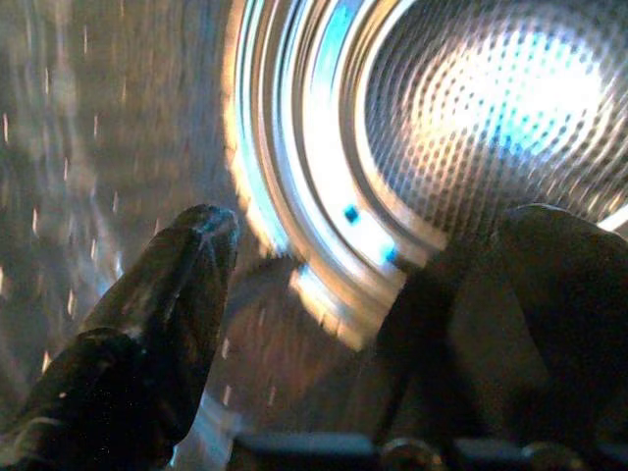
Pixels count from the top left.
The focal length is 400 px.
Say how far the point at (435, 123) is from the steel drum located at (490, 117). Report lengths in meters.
0.06

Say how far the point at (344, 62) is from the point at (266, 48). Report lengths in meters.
0.09

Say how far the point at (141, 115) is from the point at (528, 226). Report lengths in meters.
0.39

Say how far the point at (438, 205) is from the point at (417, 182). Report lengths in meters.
0.04

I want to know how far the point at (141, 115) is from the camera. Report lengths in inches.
16

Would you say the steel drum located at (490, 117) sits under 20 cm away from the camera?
no

